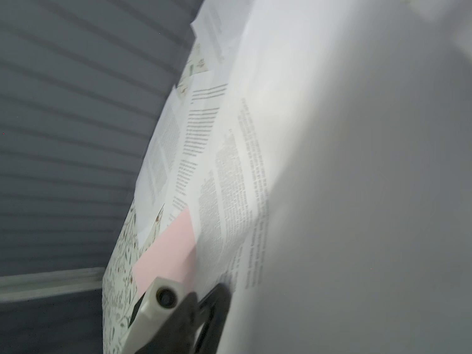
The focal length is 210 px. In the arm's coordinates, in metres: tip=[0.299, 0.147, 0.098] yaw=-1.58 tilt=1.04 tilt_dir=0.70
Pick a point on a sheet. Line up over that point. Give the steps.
Sheet: pixel (392, 196)
Going straight down, the gripper lands at: (345, 280)
Error right in the image ≈ 0.038 m
Error up in the image ≈ 0.051 m
Image right, in the arm's axes = (cos(yaw), sin(yaw)) = (cos(-1.58), sin(-1.58)) = (-0.009, -1.000)
Image up, in the arm's axes = (-sin(yaw), cos(yaw)) = (1.000, -0.009)
Move = error right × image right + error up × image up = 0.038 × (-0.009, -1.000) + 0.051 × (1.000, -0.009) = (0.051, -0.038) m
Target = tip + move = (0.299, 0.147) + (0.051, -0.038) = (0.350, 0.109) m
Distance to move = √(0.051² + (-0.038)²) = 0.064 m
Already lined up (within 0.02 m)? 0.064 ≥ 0.02, so no
